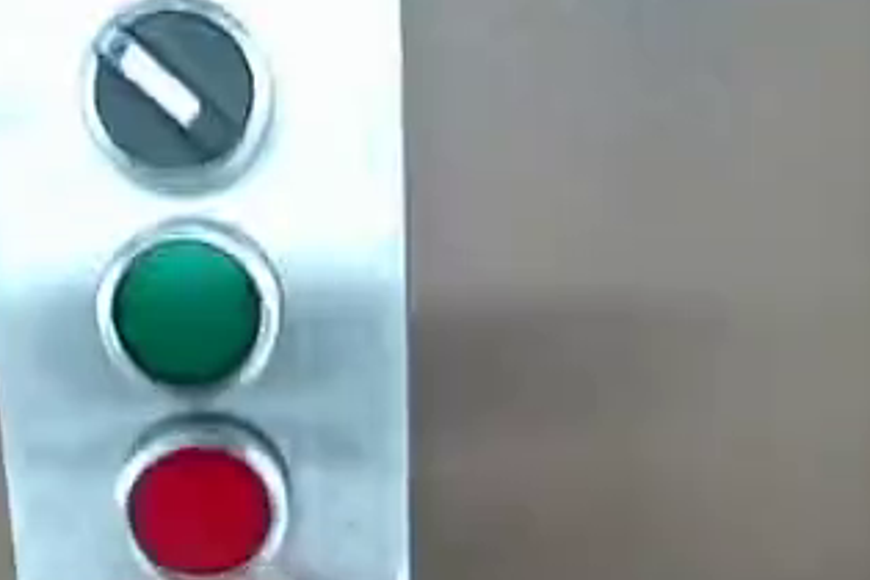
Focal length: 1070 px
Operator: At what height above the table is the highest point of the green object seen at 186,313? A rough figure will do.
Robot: It reaches 8 cm.
